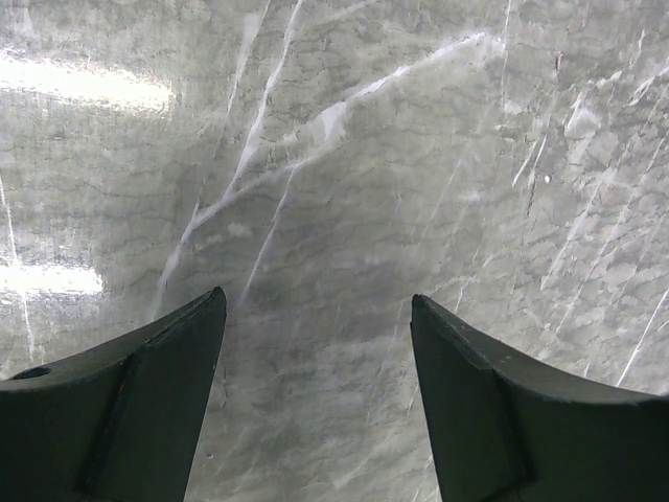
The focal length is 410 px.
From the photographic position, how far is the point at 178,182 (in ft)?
0.482

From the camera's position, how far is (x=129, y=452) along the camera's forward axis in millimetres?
82

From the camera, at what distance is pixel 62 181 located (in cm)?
13.4

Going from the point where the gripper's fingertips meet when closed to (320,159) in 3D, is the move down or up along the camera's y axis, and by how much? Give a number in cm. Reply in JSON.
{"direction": "up", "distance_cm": 5.5}

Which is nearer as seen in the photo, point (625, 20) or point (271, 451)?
point (271, 451)

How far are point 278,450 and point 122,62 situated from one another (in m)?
0.167

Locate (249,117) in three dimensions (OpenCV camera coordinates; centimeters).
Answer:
(-3.1, -5.0, 15.1)

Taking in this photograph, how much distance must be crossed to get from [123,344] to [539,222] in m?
0.200

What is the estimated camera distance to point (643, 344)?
27.0cm

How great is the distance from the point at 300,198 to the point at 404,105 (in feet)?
0.194

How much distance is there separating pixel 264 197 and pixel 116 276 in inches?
2.40

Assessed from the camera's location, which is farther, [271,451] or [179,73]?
[271,451]

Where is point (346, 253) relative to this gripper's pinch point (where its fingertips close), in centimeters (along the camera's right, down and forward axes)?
(1.2, -1.8, 2.7)

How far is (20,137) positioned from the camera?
0.418ft

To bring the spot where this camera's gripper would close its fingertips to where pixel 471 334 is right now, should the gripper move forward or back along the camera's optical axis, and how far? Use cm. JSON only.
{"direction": "back", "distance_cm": 4.6}

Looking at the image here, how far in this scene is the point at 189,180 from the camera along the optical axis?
5.82 inches

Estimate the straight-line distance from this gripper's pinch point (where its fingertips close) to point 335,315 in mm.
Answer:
34

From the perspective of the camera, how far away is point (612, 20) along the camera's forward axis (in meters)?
0.202

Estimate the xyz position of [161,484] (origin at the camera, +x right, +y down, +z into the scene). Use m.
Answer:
(-0.041, 0.056, 0.097)

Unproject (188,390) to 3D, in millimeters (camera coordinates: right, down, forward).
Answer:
(-40, 38, 114)

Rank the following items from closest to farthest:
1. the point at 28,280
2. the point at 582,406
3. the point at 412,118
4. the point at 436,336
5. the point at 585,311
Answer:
1. the point at 582,406
2. the point at 436,336
3. the point at 28,280
4. the point at 412,118
5. the point at 585,311

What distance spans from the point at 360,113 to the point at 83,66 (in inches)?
3.85

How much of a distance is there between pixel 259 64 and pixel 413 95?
65 millimetres

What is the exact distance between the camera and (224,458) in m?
0.177

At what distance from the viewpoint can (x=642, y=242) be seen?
0.810 ft

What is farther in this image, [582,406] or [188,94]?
[188,94]

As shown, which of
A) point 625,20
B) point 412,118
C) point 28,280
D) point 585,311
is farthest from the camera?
point 585,311
